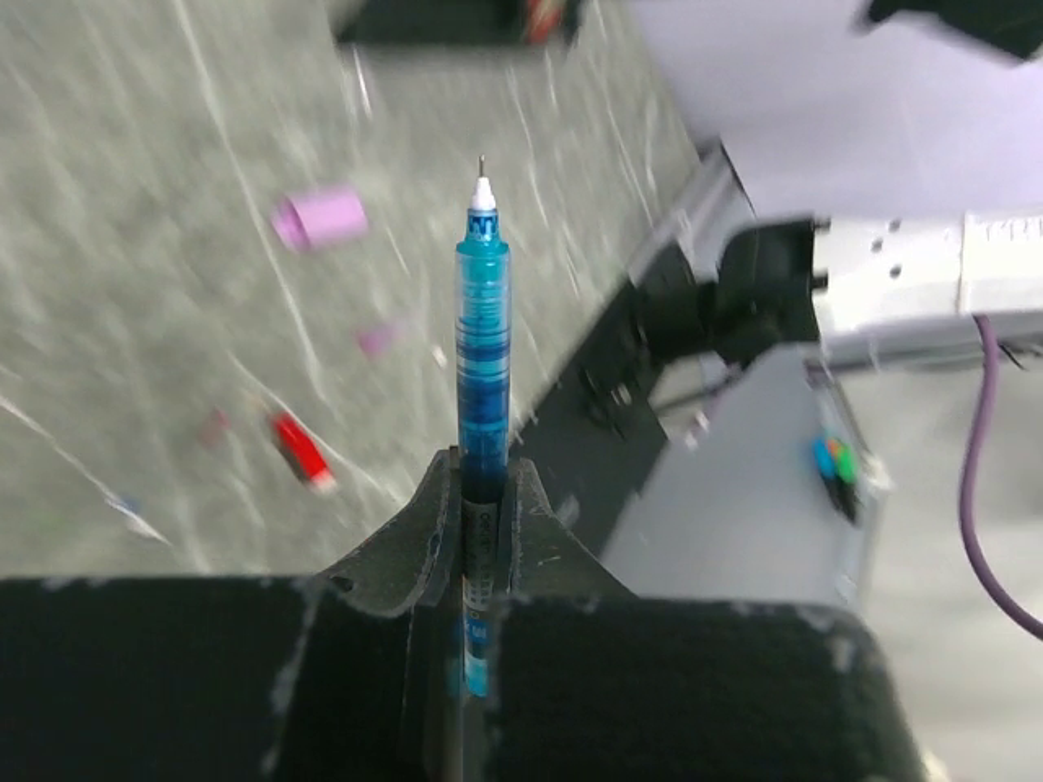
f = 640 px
1. If both were identical tools, which would look larger to this wrist camera, the magenta cap seen at (310, 220) or the blue pen seen at (483, 253)?
The blue pen
2. Suppose a tracker confused the two and placed the blue pen seen at (483, 253) at the magenta cap seen at (310, 220)'s location. In the image, is its error toward the left or right?
Left
3. Listing the magenta cap seen at (310, 220) and the blue pen seen at (483, 253) by position from left to right, someone accidentally reversed the order. Which ended up first, the magenta cap seen at (310, 220) or the blue pen seen at (483, 253)?
The blue pen
